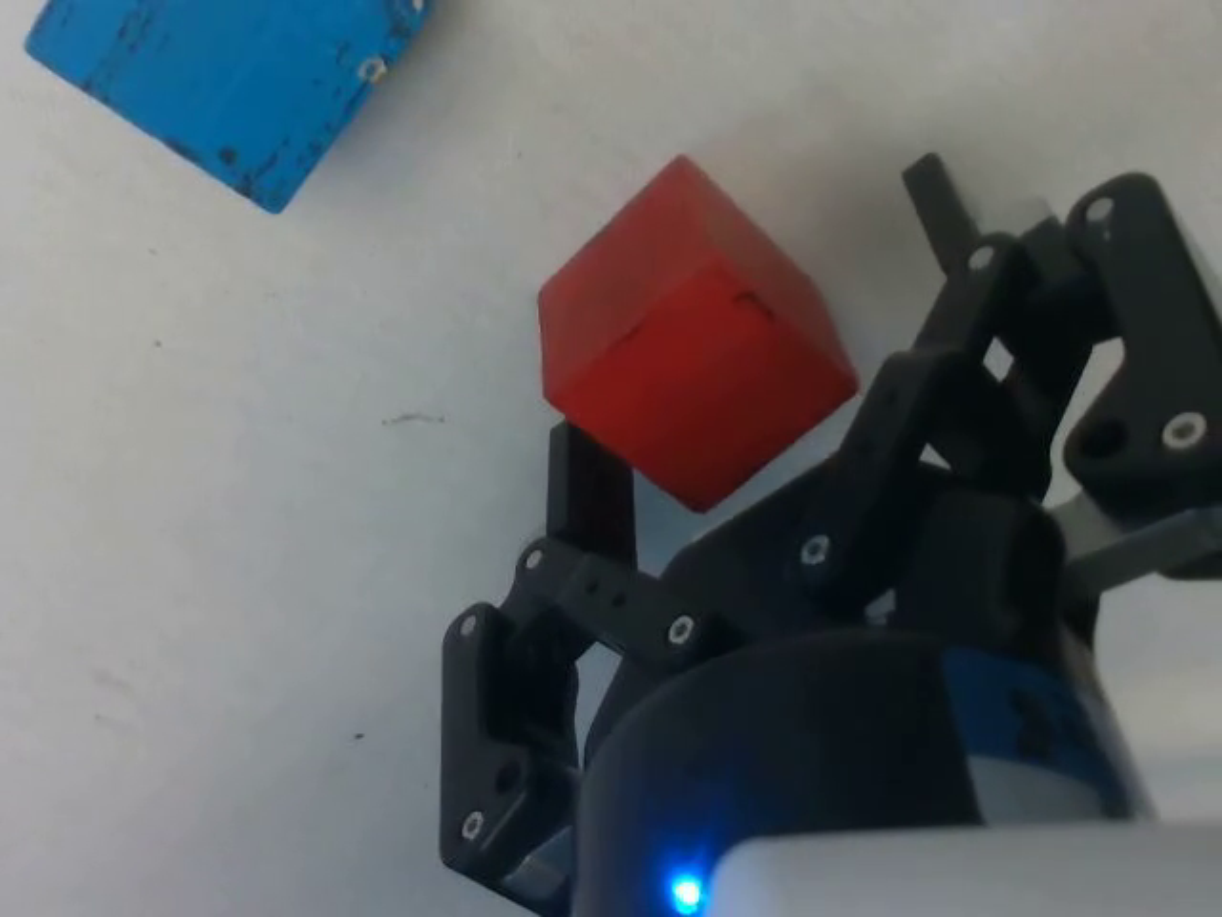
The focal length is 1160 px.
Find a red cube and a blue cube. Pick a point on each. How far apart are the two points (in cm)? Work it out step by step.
Red cube: pixel (692, 329), depth ≈ 23.5 cm
Blue cube: pixel (220, 86), depth ≈ 19.9 cm
Difference across the image ≈ 9.0 cm
Depth difference = 23.5 - 19.9 = 3.6 cm
Straight-line distance = √(difference across the image² + depth difference²) = √(9.0² + 3.6²) = 9.7 cm
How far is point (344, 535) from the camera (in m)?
0.323
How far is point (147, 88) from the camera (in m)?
0.199
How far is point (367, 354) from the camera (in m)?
0.289
